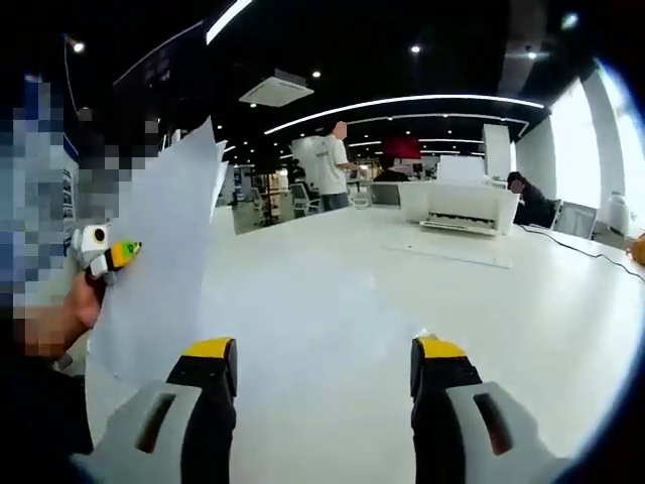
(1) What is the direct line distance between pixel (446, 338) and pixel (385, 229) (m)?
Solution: 0.474m
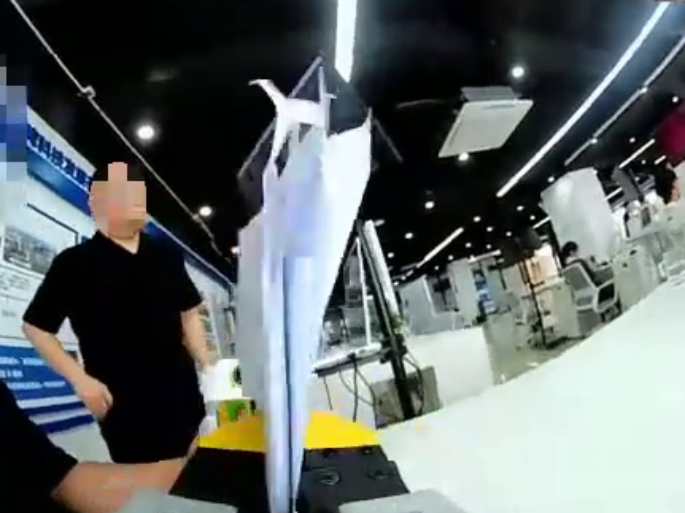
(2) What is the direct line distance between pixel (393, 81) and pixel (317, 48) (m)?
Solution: 0.780m
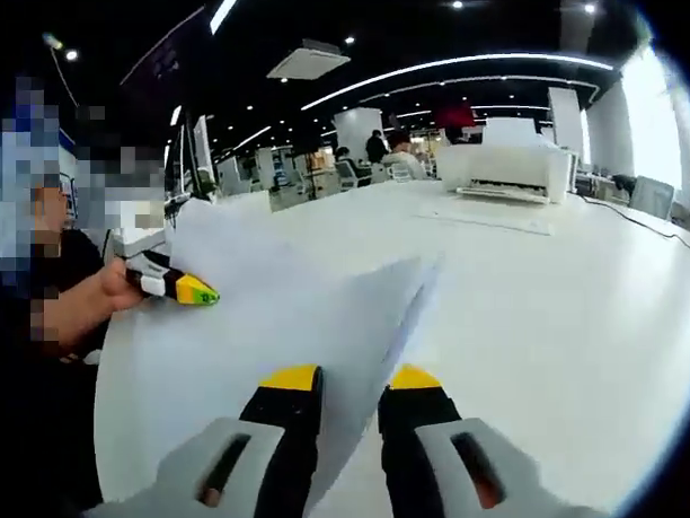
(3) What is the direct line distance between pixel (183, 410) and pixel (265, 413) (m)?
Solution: 0.100m
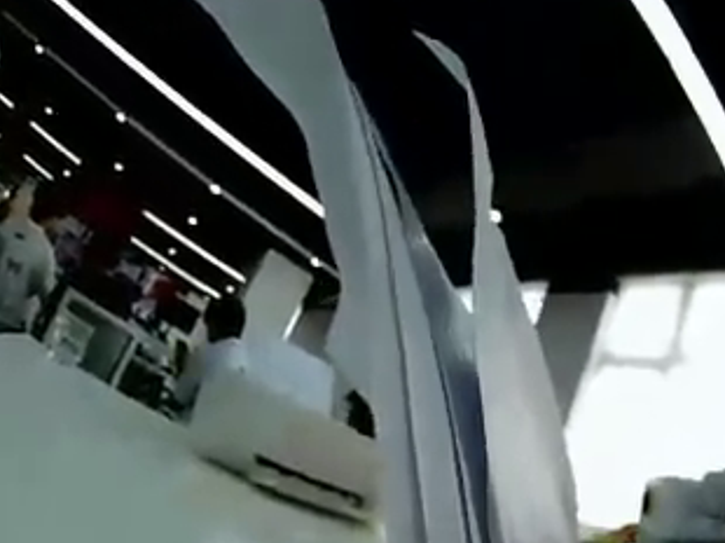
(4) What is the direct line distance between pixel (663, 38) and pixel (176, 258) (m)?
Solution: 6.100m
